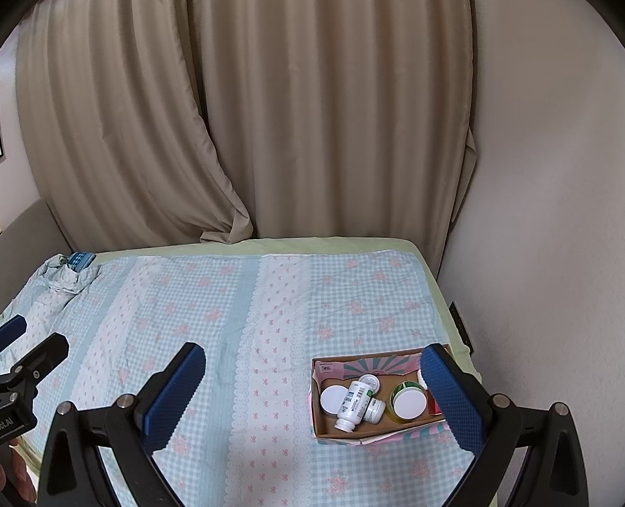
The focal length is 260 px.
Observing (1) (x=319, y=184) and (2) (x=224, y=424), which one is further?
(1) (x=319, y=184)

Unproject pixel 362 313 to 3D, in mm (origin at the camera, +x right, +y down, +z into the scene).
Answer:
(139, 166, 687)

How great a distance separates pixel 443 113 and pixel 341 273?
0.67 metres

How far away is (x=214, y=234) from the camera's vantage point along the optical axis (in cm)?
103.1

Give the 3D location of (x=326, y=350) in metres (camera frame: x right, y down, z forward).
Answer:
(0.036, 0.242, 0.604)

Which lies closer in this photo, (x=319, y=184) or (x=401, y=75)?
(x=401, y=75)

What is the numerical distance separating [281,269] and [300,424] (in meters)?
0.51

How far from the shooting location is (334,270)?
32.60 inches

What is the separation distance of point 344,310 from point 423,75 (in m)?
0.80

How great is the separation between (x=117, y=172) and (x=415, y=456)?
135.4 centimetres

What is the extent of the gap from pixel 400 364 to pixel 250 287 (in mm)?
509

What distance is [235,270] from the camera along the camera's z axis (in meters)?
0.86

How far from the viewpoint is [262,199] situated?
943 millimetres

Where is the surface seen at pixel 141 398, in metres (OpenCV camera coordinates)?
(-0.057, 0.046, 0.060)

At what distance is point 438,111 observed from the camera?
694 millimetres

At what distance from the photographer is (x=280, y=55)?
0.64 meters

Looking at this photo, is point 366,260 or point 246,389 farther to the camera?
point 366,260

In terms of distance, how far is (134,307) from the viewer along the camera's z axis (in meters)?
0.73

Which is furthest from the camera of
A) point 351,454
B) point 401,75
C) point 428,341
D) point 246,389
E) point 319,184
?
point 319,184

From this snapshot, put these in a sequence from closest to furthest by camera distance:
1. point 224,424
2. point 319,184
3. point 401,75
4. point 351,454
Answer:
point 351,454 < point 224,424 < point 401,75 < point 319,184

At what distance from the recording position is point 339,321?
0.67m

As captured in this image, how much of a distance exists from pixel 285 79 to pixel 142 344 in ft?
3.13

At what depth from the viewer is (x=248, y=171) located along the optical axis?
917mm
